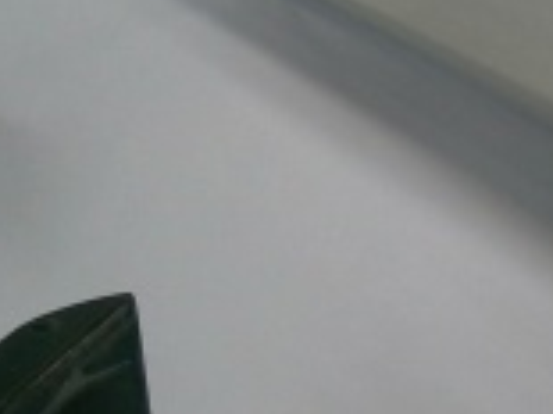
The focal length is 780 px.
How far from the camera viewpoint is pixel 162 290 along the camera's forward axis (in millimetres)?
277

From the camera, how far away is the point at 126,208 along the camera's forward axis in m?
0.31

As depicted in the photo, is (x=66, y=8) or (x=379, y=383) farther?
(x=66, y=8)

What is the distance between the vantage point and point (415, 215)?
0.27 meters

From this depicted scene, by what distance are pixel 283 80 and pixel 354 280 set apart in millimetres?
119

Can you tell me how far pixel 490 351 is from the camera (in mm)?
225

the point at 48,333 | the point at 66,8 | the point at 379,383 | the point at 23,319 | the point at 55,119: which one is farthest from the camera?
the point at 66,8

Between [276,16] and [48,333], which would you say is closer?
[48,333]

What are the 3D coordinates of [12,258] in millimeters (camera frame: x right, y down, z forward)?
(-92, 20, 305)

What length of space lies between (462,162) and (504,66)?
0.04 metres

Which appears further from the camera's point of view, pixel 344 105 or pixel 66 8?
pixel 66 8

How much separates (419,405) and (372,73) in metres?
0.16

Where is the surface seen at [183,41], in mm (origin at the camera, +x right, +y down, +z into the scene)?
(-40, -76, 384)

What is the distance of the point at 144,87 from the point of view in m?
0.36

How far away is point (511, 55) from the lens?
0.30 metres

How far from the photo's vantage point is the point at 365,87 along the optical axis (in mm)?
329

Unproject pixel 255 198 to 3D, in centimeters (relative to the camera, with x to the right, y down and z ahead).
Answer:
(-0.6, -0.3, 29.9)

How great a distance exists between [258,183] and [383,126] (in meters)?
0.05

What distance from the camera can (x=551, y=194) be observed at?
0.862ft

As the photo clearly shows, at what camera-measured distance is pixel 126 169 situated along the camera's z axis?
32.6 centimetres

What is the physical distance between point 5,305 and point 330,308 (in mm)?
114

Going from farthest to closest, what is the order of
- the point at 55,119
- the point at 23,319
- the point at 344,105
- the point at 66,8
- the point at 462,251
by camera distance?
the point at 66,8 → the point at 55,119 → the point at 344,105 → the point at 23,319 → the point at 462,251

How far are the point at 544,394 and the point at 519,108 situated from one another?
127mm
